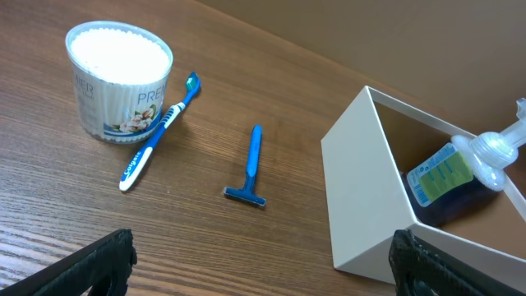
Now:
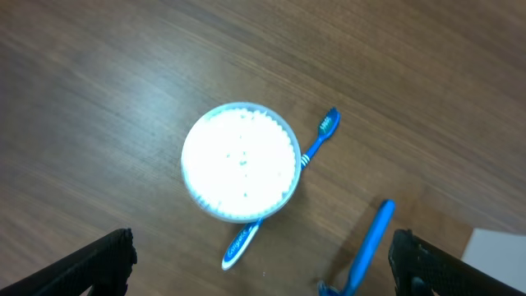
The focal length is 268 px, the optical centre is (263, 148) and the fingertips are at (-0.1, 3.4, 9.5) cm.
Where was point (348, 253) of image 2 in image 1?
[240, 166]
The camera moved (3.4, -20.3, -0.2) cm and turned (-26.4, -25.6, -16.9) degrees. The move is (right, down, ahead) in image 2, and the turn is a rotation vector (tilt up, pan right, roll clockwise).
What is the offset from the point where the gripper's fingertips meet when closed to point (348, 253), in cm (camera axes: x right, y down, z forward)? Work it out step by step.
Same point in image 1: (240, 166)
Lens distortion: small
Corrected for the turn = (240, 166) rotated by (26.4, 25.6, 16.9) degrees = (384, 44)
Shift in y = 44 - 253 = -209 px
Pixels from centre = 44 - 148 = -104 px
Depth = (focal length * move down - pixels from centre * move ahead) / shift = (268 * (-20.3) - (-104) * (-0.2)) / (-209) = (-5440.4 - 20.8) / (-209) = -5461.2 / (-209) = 26.1 cm
Right of the camera = (x - centre x) * depth / focal length = (348 - 263) * 26.1 / 268 = 8.3 cm
Down from the camera = (y - centre y) * depth / focal length = (253 - 148) * 26.1 / 268 = 10.2 cm
From the fingertips = (right, down, depth) - fingertips = (8.3, 10.2, 26.1) - (-0.1, 3.4, 9.5) = (8.4, 6.8, 16.6) cm
Is that point where the fingertips would close? no
